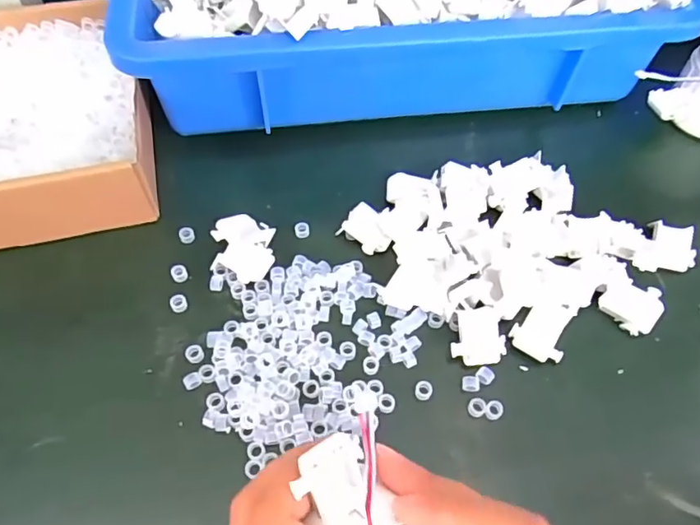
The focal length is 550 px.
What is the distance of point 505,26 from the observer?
345 millimetres

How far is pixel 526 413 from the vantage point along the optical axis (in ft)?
0.930

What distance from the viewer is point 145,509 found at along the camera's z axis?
0.260 metres

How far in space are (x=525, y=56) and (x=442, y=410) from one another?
0.233 metres

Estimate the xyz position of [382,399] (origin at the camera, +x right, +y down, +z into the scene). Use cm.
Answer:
(1.7, 7.2, 28.5)

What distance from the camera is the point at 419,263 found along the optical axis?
0.323 metres

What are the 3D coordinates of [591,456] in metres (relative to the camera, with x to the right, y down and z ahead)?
(0.120, 0.096, 0.271)

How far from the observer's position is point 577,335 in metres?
0.303

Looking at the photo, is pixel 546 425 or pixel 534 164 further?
pixel 534 164

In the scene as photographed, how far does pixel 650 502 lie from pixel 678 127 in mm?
272

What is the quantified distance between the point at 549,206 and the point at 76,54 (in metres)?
0.341

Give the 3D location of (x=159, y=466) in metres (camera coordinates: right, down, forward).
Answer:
(-0.094, 0.100, 0.269)

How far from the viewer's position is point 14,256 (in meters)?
0.333

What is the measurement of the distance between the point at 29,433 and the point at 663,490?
1.032 ft

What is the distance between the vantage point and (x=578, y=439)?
275 mm

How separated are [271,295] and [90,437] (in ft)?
0.383

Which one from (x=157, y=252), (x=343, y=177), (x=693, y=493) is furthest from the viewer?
(x=343, y=177)

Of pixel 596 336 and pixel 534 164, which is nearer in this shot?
pixel 596 336

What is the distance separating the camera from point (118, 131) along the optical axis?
0.361 metres

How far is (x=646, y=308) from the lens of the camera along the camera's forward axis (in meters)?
0.310

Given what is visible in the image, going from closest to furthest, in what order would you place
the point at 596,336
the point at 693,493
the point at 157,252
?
the point at 693,493 → the point at 596,336 → the point at 157,252

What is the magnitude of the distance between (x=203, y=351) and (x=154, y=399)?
0.034m

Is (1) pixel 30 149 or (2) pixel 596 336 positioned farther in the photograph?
(1) pixel 30 149
